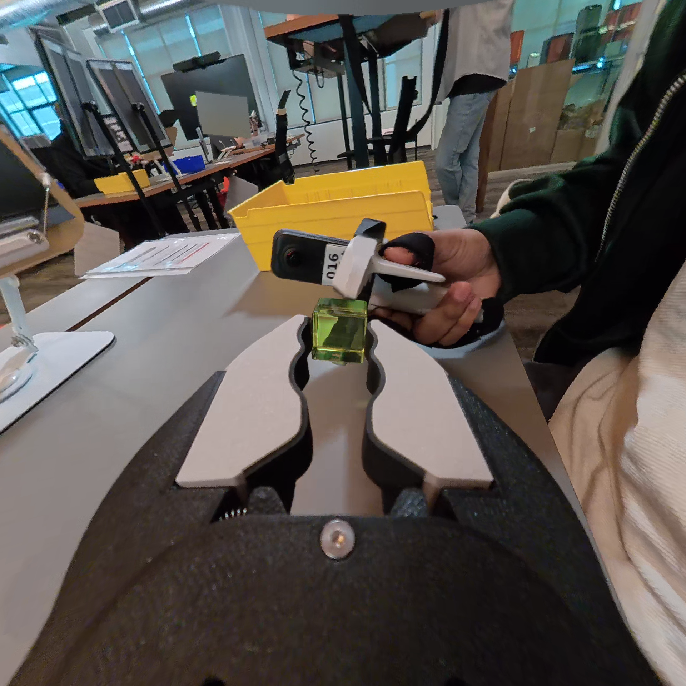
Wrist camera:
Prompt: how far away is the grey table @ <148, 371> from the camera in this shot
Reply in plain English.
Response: In this image, the depth of the grey table @ <148, 371> is roughly 0.320 m.

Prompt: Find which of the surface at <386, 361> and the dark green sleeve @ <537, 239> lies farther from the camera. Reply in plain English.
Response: Between the surface at <386, 361> and the dark green sleeve @ <537, 239>, the object deeper in the scene is the dark green sleeve @ <537, 239>.

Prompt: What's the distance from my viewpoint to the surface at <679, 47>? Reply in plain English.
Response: The distance from the camera to the surface at <679, 47> is 0.188 m.

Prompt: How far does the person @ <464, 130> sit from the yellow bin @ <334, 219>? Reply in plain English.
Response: A string stretched from the yellow bin @ <334, 219> to the person @ <464, 130> would measure 1.786 m.

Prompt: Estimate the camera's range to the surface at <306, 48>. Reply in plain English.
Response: The surface at <306, 48> has a depth from the camera of 1.451 m.

